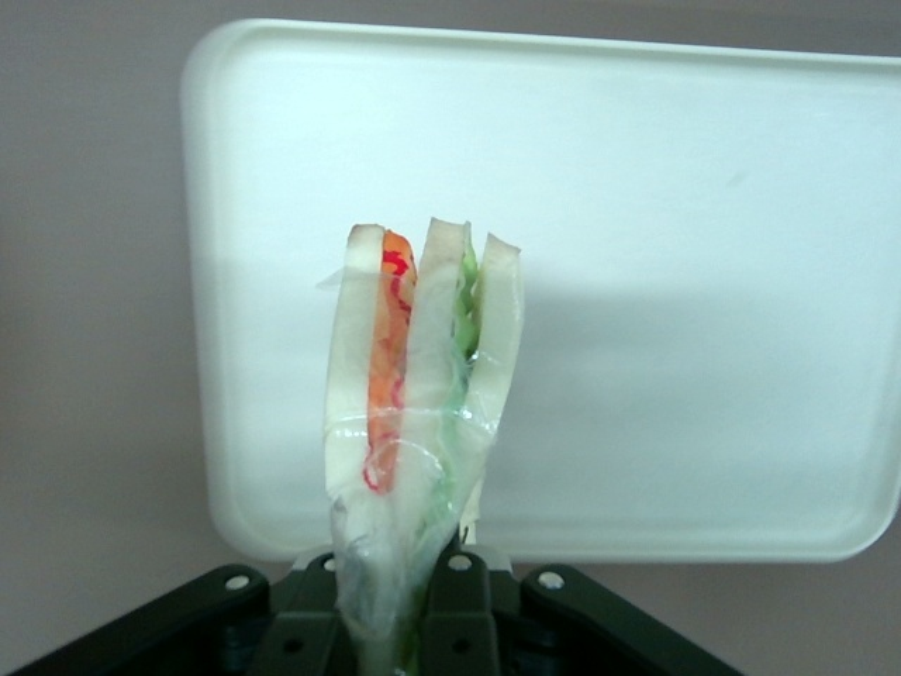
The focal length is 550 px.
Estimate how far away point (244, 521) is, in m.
0.304
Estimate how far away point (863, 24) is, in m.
0.262
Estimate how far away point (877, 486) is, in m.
0.318
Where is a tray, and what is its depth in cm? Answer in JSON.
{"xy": [676, 254], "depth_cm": 28.2}
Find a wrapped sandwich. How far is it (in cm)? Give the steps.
Pixel: (420, 395)
Edge pixels: (323, 438), (487, 457)
Size in the image = sqrt((487 - 323)**2 + (457 - 438)**2) = 165 px
True size ~ 3.6 cm
Distance from the camera = focal length * true size / size in the image = 550 * 3.6 / 165 = 12.0 cm
